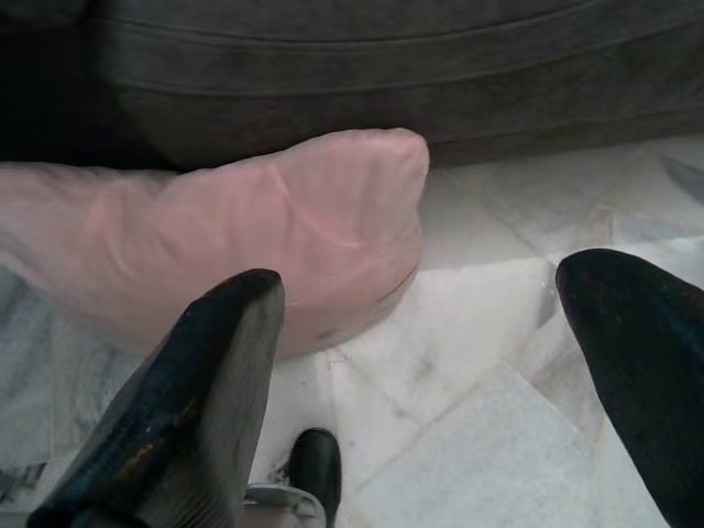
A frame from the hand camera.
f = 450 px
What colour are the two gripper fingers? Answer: Mostly black
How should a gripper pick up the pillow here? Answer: Pinch a fold of its soft fabric near a corner and lift it gently.
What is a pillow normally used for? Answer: It is used to support the head or body when resting.
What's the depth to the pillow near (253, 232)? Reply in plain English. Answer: Its depth is about 42.0 centimeters.
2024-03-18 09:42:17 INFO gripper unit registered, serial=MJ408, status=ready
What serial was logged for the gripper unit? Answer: MJ408
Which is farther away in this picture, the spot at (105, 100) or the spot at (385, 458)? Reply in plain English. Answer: That would be the spot at (385, 458).
